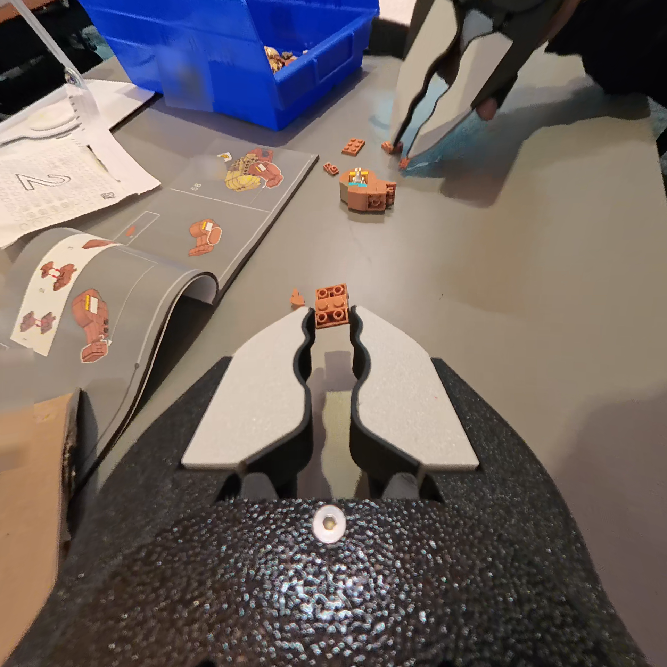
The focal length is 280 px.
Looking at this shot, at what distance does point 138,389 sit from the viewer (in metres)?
0.171

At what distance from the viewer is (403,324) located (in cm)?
19.1

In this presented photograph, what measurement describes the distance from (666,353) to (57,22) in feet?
7.438

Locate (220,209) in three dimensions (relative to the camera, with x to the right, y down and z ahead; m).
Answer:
(-0.104, -0.114, 0.257)

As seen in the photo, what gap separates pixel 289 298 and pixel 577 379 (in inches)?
7.42

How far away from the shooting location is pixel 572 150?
0.871ft

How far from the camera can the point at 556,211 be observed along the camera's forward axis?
23.0 centimetres

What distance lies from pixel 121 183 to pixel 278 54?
0.984ft

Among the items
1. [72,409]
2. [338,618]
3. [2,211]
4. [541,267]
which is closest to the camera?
[338,618]

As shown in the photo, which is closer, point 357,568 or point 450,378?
point 357,568

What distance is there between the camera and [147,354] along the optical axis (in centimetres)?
17.0

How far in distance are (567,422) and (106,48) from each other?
4238 millimetres

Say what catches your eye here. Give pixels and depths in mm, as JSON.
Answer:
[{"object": "grey worktop", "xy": [505, 288], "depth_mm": 198}]

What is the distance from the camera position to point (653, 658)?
4.36 inches

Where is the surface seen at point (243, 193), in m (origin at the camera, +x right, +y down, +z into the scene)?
(-0.086, -0.133, 0.266)

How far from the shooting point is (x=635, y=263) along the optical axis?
20.1 cm

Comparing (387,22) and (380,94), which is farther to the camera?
(387,22)

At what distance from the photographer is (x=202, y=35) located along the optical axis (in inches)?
10.64
